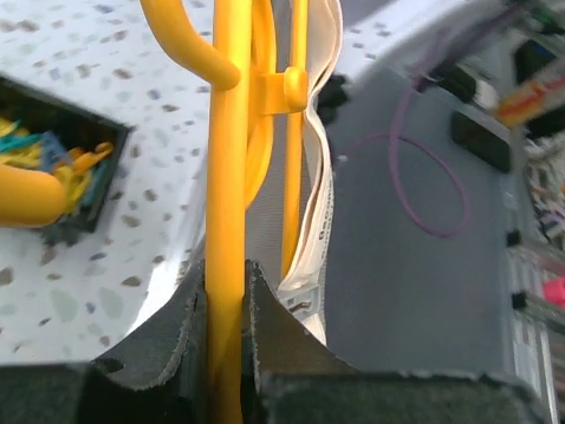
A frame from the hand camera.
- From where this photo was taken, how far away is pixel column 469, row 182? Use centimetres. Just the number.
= 84
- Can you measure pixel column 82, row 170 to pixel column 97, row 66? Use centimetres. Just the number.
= 17
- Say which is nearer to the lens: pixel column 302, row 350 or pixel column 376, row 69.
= pixel column 302, row 350
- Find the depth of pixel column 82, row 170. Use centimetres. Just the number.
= 45
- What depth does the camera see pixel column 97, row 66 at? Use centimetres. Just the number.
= 54
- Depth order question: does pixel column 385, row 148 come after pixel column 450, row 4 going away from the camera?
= yes
